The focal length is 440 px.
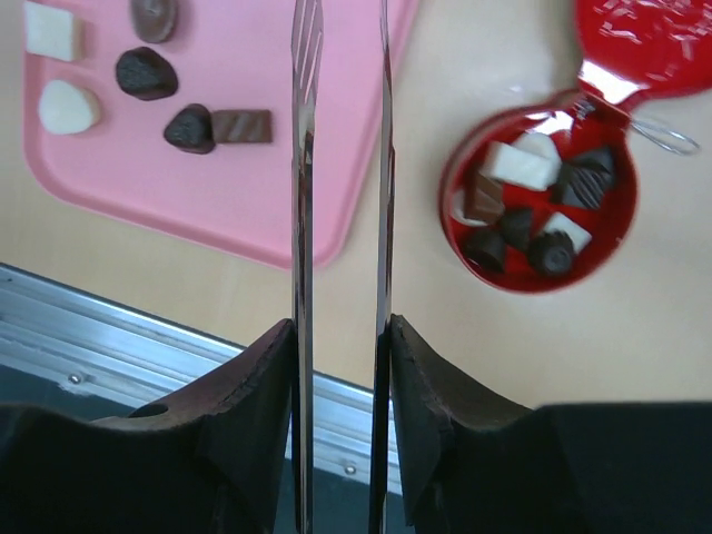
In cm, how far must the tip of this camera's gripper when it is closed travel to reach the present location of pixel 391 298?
16.6

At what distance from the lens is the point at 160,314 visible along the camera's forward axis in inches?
13.19

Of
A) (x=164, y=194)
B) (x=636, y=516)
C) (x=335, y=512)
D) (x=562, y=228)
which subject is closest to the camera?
(x=636, y=516)

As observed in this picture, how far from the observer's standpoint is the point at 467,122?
0.895ft

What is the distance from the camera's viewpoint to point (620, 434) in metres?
0.032

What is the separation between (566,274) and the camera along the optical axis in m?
0.272

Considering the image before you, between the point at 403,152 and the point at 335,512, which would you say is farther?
the point at 335,512

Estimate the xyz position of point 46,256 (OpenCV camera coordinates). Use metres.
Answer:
(-0.232, -0.010, 0.323)

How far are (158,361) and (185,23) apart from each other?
0.801 feet

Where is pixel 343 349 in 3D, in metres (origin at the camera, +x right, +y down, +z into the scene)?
(-0.011, 0.060, 0.335)

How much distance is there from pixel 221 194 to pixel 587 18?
0.238 metres

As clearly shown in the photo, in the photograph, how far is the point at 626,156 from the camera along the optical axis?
9.47 inches

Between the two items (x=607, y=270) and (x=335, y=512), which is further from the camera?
(x=335, y=512)

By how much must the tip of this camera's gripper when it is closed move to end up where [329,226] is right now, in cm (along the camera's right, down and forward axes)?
(-1.4, -4.9, 15.0)

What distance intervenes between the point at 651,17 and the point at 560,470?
0.285 meters

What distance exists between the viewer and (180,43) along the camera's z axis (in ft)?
0.866

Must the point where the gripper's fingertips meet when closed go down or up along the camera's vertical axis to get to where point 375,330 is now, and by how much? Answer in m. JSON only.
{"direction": "down", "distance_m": 0.026}

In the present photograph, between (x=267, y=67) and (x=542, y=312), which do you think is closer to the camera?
(x=267, y=67)

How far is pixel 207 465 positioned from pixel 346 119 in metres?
0.246

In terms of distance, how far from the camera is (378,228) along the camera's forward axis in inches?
11.80

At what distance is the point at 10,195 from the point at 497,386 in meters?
0.383

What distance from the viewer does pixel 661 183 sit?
27.7 centimetres

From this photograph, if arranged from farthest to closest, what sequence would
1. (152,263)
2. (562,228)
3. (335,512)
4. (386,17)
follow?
(335,512)
(152,263)
(562,228)
(386,17)

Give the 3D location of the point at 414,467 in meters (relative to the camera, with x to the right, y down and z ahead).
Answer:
(0.011, 0.039, 0.086)

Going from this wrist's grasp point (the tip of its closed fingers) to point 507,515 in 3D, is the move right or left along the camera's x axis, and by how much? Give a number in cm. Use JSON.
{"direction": "right", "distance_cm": 2.0}

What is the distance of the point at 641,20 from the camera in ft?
0.758
